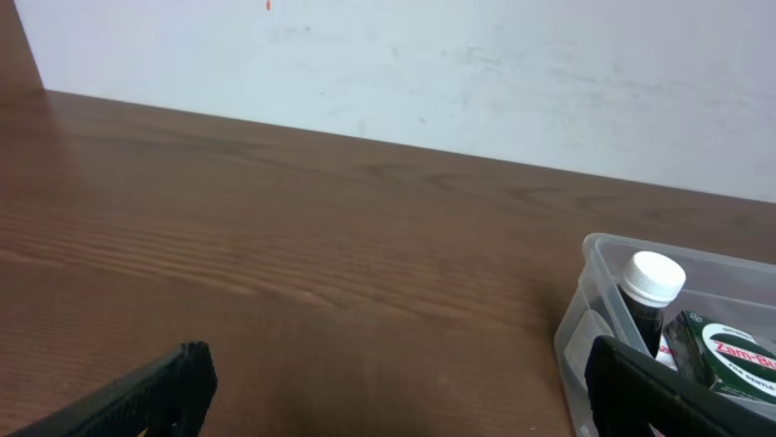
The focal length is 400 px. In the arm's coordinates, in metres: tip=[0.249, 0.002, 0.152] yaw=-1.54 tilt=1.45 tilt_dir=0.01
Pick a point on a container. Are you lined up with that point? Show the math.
Container: at (729, 291)
Where the gripper would land, going straight down: below the picture
Gap right in the picture ≈ 0.272 m
Gap up in the picture ≈ 0.154 m
Picture right, in the arm's axes = (cos(yaw), sin(yaw)) = (cos(-1.54), sin(-1.54)) = (0.031, -1.000)
Picture up, in the arm's axes = (-sin(yaw), cos(yaw)) = (1.000, 0.031)
Move = gap right · picture right + gap up · picture up = 0.272 · (0.031, -1.000) + 0.154 · (1.000, 0.031) = (0.162, -0.267) m
Goal = tip + move = (0.249, 0.002) + (0.162, -0.267) = (0.411, -0.265) m
Length of the move = √(0.162² + (-0.267)²) = 0.312 m
Lined up (within 0.02 m)? 0.312 ≥ 0.02, so no
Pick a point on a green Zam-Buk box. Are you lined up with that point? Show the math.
Green Zam-Buk box: at (720, 358)
Where the gripper would land, going straight down: below the picture
Gap right in the picture ≈ 0.225 m
Gap up in the picture ≈ 0.095 m
Picture right, in the arm's axes = (cos(yaw), sin(yaw)) = (cos(-1.54), sin(-1.54)) = (0.031, -1.000)
Picture up, in the arm's axes = (-sin(yaw), cos(yaw)) = (1.000, 0.031)
Move = gap right · picture right + gap up · picture up = 0.225 · (0.031, -1.000) + 0.095 · (1.000, 0.031) = (0.102, -0.222) m
Goal = tip + move = (0.249, 0.002) + (0.102, -0.222) = (0.351, -0.220) m
Length of the move = √(0.102² + (-0.222)²) = 0.244 m
Lined up (within 0.02 m)? 0.244 ≥ 0.02, so no
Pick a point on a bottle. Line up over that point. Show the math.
Bottle: at (650, 285)
Where the gripper would land, going straight down: below the picture
Gap right in the picture ≈ 0.163 m
Gap up in the picture ≈ 0.109 m
Picture right, in the arm's axes = (cos(yaw), sin(yaw)) = (cos(-1.54), sin(-1.54)) = (0.031, -1.000)
Picture up, in the arm's axes = (-sin(yaw), cos(yaw)) = (1.000, 0.031)
Move = gap right · picture right + gap up · picture up = 0.163 · (0.031, -1.000) + 0.109 · (1.000, 0.031) = (0.114, -0.160) m
Goal = tip + move = (0.249, 0.002) + (0.114, -0.160) = (0.363, -0.158) m
Length of the move = √(0.114² + (-0.160)²) = 0.196 m
Lined up to begin with (within 0.02 m)? 0.196 ≥ 0.02, so no
